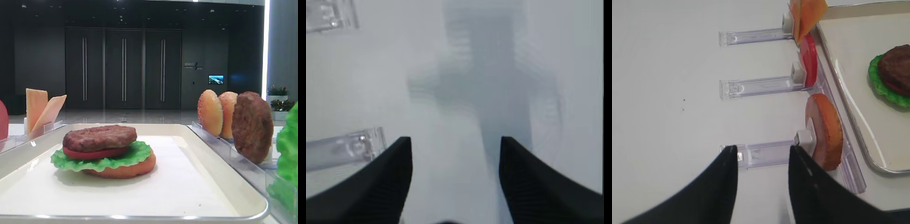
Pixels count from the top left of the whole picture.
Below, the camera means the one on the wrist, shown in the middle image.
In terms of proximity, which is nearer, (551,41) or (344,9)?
(344,9)

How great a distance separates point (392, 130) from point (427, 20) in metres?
0.124

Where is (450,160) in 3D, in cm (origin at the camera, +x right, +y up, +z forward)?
(-0.8, -6.6, 27.3)

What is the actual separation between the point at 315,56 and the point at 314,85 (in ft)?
0.097

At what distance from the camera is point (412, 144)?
263 millimetres

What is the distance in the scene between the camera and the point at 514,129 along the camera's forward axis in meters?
0.273

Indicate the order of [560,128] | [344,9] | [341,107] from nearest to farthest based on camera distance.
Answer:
1. [344,9]
2. [341,107]
3. [560,128]

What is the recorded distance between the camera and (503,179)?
0.378ft

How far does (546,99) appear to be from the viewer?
0.267m

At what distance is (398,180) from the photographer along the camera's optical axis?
0.316 ft

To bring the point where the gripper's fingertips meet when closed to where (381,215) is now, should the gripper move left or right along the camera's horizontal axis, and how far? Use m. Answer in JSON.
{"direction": "left", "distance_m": 0.024}

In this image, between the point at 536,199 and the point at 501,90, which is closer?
the point at 536,199

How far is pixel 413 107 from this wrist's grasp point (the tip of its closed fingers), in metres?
0.141

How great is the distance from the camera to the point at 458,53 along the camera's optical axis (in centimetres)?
24.4

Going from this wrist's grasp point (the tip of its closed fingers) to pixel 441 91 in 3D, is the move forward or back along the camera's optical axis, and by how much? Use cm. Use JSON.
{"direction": "forward", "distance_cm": 12.9}

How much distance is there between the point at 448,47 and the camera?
0.241 meters

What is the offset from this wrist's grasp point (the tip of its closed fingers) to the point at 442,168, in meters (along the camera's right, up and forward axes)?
(-0.016, -0.052, 0.153)

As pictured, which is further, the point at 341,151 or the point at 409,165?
the point at 341,151

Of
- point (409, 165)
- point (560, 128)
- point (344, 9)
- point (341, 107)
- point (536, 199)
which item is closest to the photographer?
point (536, 199)

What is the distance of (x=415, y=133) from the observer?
261 millimetres

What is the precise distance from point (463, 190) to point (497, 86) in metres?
0.137

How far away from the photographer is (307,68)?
23.2 centimetres

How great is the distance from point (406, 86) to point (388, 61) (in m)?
0.032

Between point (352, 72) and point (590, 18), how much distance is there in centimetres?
26.2

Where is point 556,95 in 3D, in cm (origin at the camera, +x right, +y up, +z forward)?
(11.8, 1.1, 26.8)

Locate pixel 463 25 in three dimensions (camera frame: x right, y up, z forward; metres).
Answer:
(0.008, 0.082, 0.237)

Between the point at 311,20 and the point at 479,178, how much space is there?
250 millimetres
